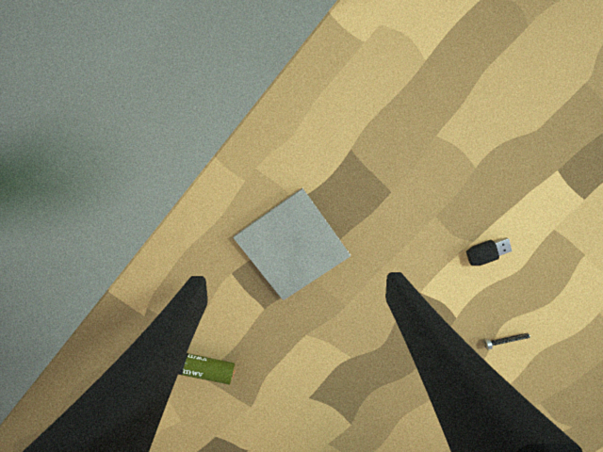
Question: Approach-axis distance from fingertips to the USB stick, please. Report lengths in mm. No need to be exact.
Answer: Approx. 134 mm

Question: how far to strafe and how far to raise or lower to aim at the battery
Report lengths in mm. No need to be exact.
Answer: 76 mm left, 140 mm down

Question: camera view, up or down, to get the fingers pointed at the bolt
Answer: Down

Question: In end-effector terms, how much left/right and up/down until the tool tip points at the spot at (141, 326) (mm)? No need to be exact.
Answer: 135 mm left, 108 mm down

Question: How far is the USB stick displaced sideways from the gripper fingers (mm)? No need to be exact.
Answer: 156 mm right

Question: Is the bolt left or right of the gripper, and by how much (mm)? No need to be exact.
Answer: 184 mm right

